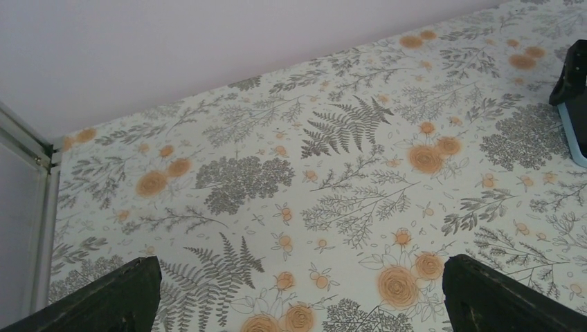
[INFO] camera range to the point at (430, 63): 0.50 m
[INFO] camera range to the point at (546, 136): 0.40 m
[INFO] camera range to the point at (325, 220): 0.35 m
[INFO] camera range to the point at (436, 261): 0.32 m
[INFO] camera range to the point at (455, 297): 0.09 m
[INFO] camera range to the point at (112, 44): 0.40 m
